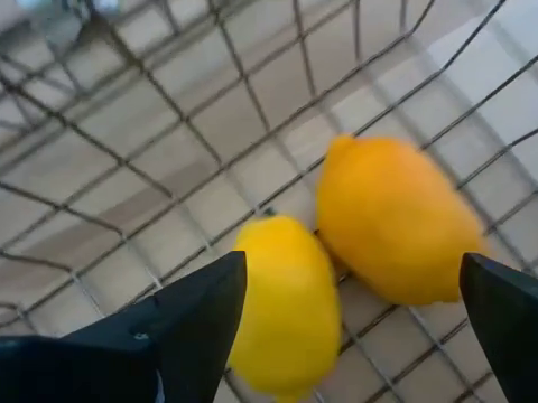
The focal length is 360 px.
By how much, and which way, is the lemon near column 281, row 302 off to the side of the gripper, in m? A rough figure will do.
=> 0.02 m to the left.
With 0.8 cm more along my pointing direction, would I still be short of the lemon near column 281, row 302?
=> Yes.
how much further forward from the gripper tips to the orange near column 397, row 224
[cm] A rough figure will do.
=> Around 2 cm.
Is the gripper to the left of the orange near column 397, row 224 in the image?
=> Yes.
